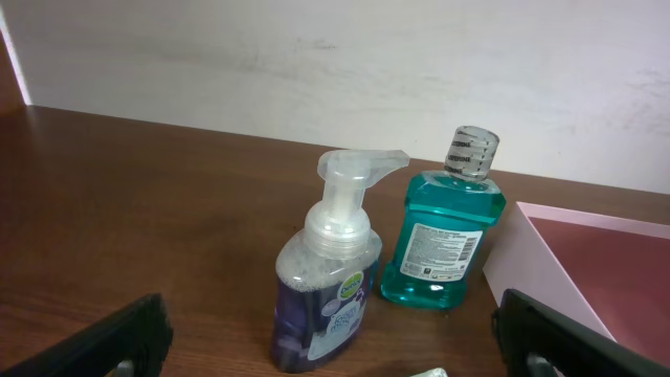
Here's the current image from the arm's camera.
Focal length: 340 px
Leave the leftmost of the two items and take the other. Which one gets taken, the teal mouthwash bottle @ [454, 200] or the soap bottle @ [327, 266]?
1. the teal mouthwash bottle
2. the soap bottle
1
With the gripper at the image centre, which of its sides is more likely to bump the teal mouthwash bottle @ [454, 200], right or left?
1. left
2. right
2
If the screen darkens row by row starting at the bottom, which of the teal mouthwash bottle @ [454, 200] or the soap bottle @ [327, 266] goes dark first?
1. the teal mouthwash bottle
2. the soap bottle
2
